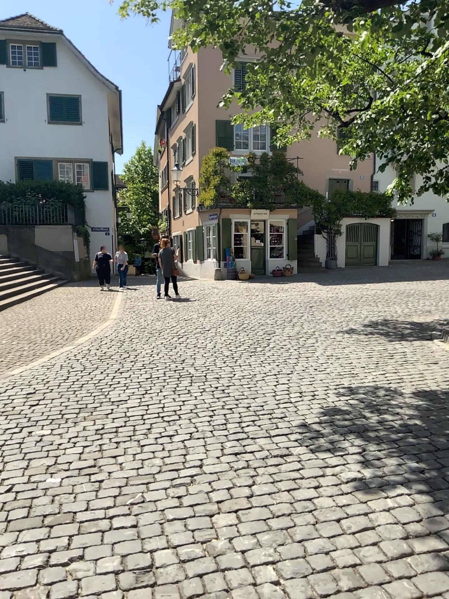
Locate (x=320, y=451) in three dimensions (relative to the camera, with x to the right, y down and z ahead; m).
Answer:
(0.71, 1.15, 3.71)

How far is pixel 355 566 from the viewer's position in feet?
7.97

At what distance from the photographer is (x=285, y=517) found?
9.38 feet

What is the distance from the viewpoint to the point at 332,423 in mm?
4172

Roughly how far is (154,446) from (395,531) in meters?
1.89

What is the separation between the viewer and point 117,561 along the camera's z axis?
2.50 m

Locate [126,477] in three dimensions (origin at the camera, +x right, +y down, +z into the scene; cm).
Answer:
(-68, 123, 340)

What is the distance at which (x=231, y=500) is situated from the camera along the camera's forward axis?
304cm

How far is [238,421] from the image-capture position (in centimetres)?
430

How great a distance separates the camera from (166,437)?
13.3 ft

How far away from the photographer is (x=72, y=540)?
268 centimetres

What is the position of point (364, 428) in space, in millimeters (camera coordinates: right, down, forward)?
(1138, 1064, 4062)

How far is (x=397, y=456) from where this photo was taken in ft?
11.8

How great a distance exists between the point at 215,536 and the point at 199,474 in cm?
72
